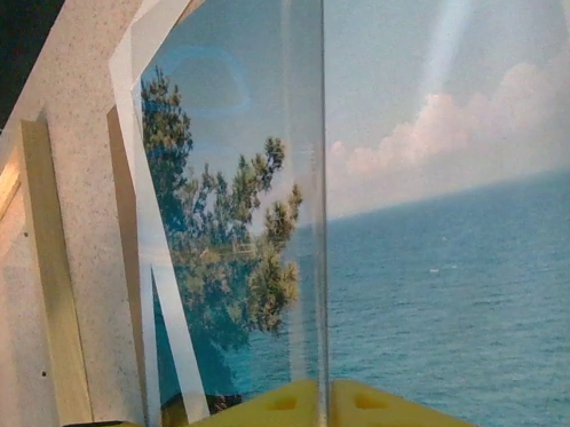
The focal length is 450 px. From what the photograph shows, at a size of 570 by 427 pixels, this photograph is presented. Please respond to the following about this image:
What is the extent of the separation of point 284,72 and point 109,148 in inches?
8.21

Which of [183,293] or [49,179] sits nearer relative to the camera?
[183,293]

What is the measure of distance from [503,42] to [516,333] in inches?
3.81

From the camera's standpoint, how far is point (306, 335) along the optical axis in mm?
204

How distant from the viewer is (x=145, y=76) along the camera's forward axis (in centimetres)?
33.1

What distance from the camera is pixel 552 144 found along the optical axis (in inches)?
5.28

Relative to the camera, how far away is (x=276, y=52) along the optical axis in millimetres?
229

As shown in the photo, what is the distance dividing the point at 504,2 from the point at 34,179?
44.2 cm

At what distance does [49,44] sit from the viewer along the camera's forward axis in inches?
19.49

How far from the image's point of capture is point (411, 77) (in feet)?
0.57

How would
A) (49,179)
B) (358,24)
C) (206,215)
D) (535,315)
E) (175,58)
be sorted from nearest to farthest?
(535,315), (358,24), (206,215), (175,58), (49,179)

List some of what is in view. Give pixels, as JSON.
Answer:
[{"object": "thin clear sheet", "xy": [322, 186]}]

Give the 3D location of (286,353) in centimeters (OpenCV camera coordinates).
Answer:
(0.1, 6.7, 21.3)

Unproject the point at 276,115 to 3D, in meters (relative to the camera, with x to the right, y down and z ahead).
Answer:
(-0.004, -0.049, 0.227)

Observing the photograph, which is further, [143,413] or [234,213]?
[143,413]

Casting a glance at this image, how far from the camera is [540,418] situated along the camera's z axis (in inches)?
5.15

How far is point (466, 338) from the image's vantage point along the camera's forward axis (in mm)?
150

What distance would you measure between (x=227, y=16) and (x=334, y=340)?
0.19m
